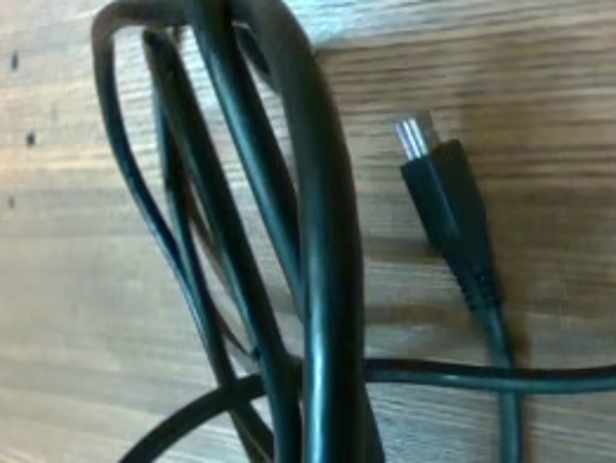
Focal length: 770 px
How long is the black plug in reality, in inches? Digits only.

2.1

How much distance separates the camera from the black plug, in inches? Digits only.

7.4

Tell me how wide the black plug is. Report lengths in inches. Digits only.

0.6

